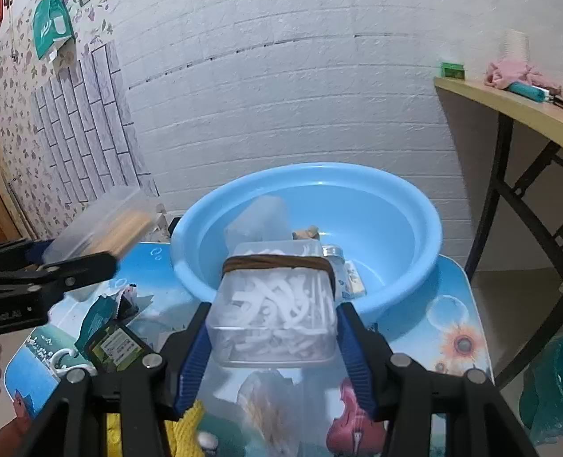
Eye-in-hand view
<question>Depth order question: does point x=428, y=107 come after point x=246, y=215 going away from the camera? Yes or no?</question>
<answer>Yes.</answer>
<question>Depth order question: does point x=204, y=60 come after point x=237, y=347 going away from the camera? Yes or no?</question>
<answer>Yes.</answer>
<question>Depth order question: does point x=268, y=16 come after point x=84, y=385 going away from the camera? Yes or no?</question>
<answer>Yes.</answer>
